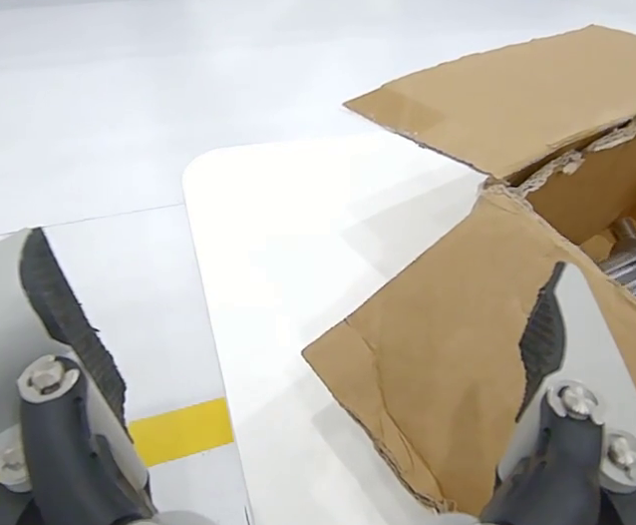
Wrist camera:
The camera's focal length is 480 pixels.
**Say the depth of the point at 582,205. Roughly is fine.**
1 foot

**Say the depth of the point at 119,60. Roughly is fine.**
6 feet

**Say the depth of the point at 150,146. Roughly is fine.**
5 feet

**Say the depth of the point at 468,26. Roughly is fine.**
7 feet

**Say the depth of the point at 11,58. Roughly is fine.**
6 feet

